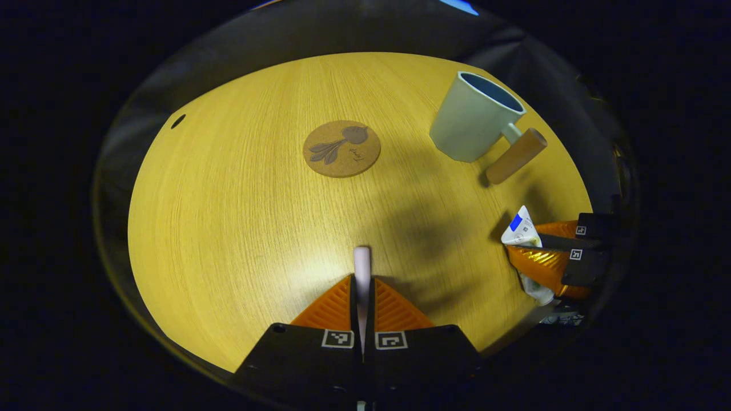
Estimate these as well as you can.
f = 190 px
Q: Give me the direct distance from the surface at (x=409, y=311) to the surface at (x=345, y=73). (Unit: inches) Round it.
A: 16 inches
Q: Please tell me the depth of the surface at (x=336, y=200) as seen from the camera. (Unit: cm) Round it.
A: 18 centimetres
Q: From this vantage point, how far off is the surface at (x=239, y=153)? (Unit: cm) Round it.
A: 20 centimetres
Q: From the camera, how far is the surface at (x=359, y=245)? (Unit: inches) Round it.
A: 7 inches
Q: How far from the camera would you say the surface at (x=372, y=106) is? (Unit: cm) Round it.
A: 22 centimetres
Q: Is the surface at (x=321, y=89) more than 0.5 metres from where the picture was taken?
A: No
